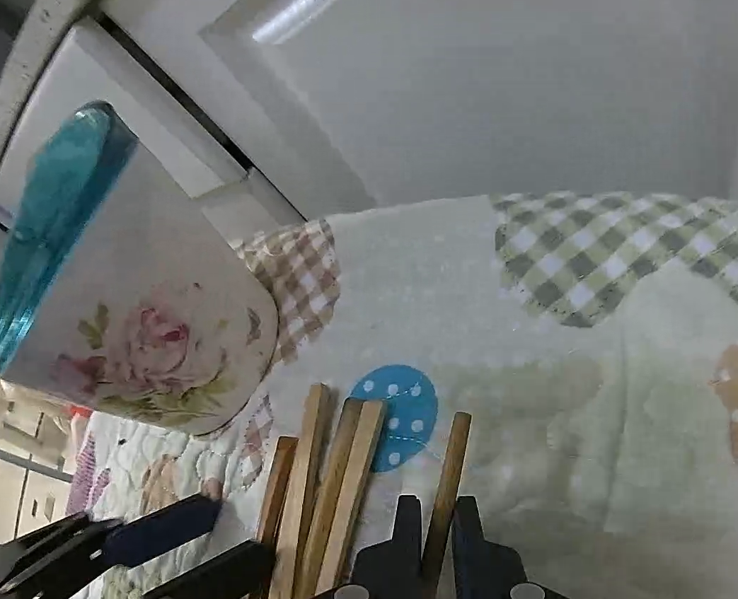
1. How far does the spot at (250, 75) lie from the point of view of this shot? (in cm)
27.6
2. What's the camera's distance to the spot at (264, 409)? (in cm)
19.0
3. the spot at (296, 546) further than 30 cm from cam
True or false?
false
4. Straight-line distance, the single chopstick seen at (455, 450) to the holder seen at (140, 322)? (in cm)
12.0
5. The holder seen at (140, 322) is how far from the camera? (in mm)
145
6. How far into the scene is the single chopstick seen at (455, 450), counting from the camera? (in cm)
12.7
